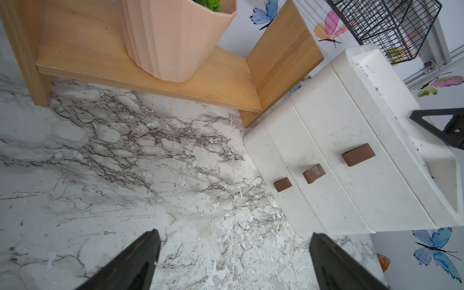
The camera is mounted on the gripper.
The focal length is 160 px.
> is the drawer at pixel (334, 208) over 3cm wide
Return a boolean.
true
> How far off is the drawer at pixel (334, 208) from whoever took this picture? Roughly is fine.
about 27cm
